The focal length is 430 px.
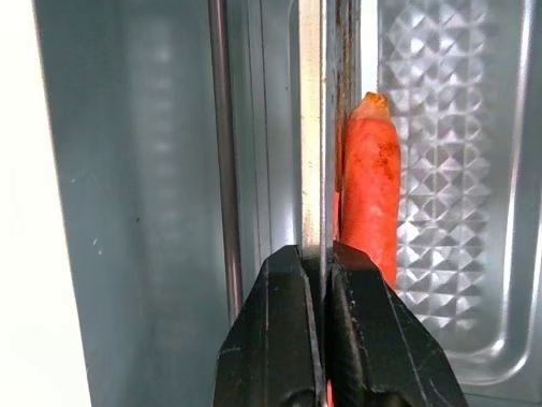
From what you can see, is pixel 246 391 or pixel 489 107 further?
pixel 489 107

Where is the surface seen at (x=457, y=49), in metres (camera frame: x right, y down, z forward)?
(0.104, -0.085, 0.239)

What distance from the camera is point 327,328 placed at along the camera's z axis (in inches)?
2.98

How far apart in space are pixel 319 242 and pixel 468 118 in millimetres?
201

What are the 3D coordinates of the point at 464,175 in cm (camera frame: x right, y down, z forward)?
(11.2, -1.6, 24.7)

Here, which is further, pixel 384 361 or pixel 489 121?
pixel 489 121

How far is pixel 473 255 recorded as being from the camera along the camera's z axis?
9.96 inches

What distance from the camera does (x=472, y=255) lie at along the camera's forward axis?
253 mm

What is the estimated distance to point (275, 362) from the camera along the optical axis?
2.39 inches

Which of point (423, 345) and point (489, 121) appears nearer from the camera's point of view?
point (423, 345)

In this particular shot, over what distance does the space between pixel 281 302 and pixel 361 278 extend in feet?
0.049

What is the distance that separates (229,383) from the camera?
0.195 ft

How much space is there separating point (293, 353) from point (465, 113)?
0.222m

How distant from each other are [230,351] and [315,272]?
2.3cm

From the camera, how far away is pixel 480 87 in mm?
241

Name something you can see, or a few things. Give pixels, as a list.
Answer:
- sausage tray (439, 166)
- red sausage (369, 183)

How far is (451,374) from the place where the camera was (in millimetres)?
62

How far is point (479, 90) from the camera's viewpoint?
0.241 m
